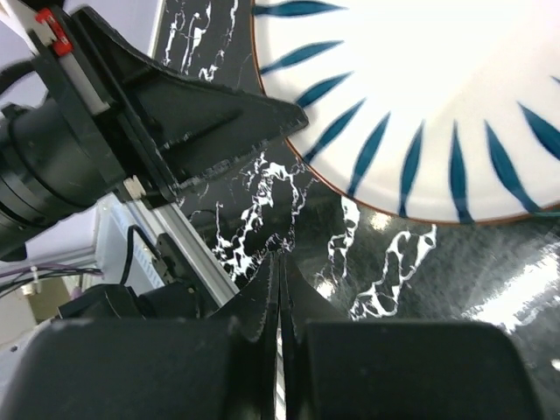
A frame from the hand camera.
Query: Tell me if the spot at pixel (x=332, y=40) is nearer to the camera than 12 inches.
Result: yep
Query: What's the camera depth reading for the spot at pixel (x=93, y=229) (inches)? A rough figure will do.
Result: Somewhere near 26 inches.
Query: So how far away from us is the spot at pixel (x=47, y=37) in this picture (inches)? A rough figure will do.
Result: Roughly 6 inches from the viewpoint.
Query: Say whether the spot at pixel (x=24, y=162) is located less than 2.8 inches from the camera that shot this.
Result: nope
